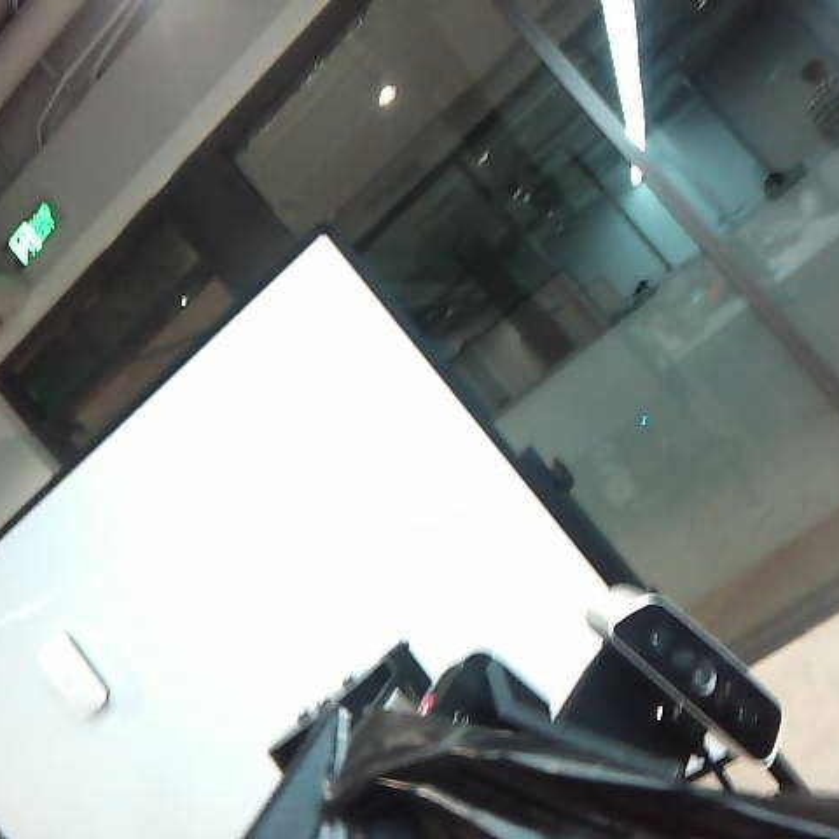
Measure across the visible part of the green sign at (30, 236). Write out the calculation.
Physical size ≈ 21.6 cm
Edges: (15, 253), (53, 214)
Size in pixels = √((53 − 15)² + (253 − 214)²) = 54 px
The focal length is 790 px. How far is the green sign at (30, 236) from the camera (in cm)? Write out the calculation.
Depth = focal length × physical size ÷ size in pixels = 790 × 21.6 ÷ 54 = 316.0 cm
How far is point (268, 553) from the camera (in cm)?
114.0
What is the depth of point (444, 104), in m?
2.95
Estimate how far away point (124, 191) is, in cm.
285.9
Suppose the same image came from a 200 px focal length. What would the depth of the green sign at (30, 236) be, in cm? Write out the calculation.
Depth = focal length × physical size ÷ size in pixels = 200 × 21.6 ÷ 54 = 80.0 cm
